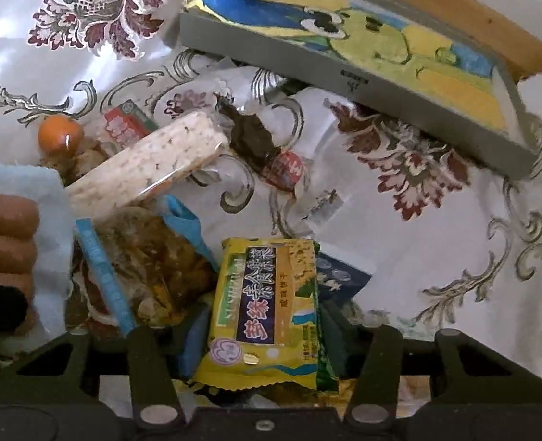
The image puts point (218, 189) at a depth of 25 centimetres.
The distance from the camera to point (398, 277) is 24 centimetres.
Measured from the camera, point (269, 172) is 25 centimetres away.
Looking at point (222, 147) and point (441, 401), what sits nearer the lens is point (441, 401).
